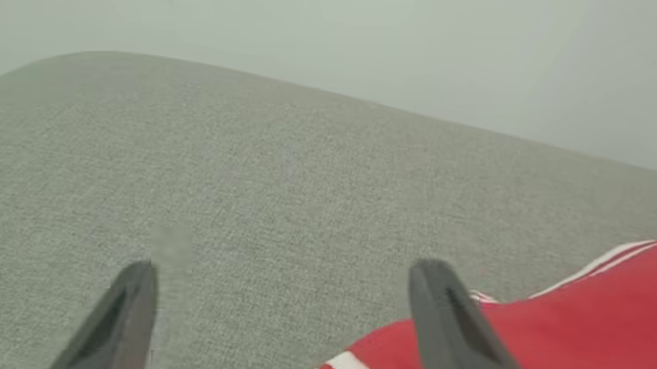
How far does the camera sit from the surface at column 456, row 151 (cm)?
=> 41 centimetres.
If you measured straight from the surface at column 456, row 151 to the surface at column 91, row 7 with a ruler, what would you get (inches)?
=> 18 inches.
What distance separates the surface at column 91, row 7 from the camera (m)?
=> 0.66 metres.
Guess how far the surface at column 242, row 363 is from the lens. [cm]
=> 22 centimetres.
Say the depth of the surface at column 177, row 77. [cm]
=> 46 centimetres.
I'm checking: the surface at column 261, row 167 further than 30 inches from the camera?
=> No.
